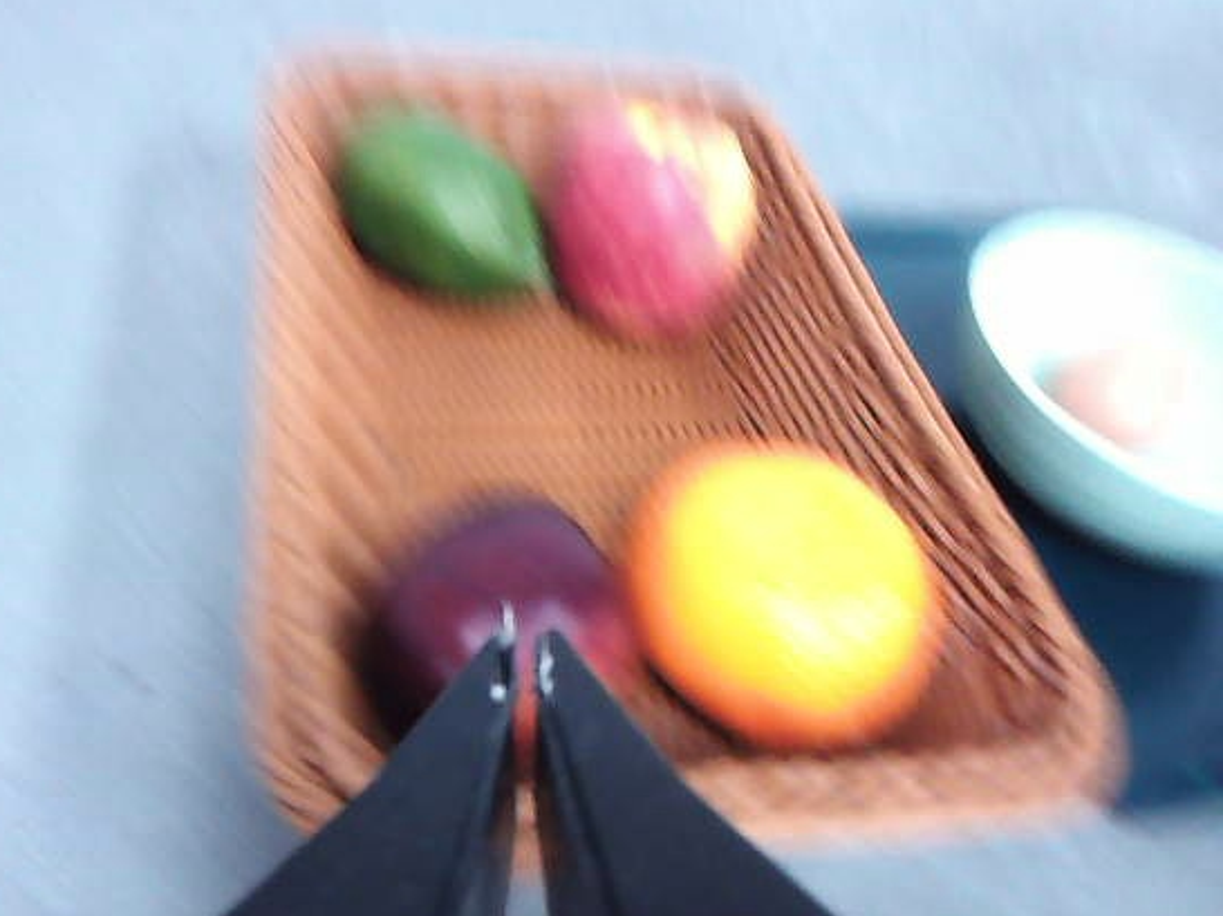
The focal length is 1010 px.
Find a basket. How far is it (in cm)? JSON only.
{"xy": [408, 404], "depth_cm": 34.7}
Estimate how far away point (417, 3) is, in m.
0.578
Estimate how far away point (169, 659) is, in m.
0.284
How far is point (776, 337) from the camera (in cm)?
36.8
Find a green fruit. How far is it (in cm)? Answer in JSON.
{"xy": [440, 209], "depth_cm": 34.8}
